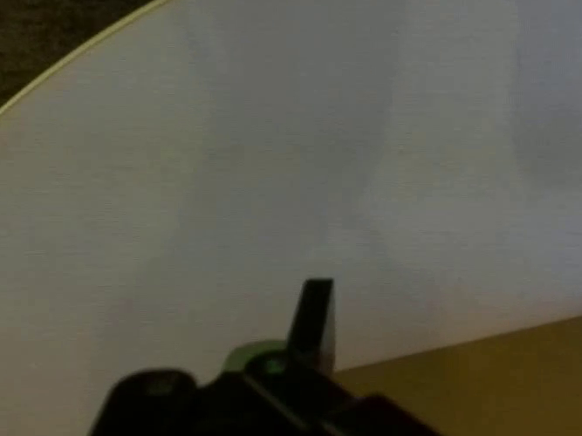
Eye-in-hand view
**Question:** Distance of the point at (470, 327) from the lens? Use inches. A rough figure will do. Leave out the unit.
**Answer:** 23

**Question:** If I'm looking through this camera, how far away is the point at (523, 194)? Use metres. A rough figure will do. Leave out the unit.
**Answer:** 0.53

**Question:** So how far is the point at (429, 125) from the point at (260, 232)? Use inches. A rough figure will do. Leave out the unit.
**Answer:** 6

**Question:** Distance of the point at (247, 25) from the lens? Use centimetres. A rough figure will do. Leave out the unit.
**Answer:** 44

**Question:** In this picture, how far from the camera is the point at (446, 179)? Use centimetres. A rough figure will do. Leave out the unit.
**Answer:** 51

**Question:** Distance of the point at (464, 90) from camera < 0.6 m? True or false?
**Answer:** true

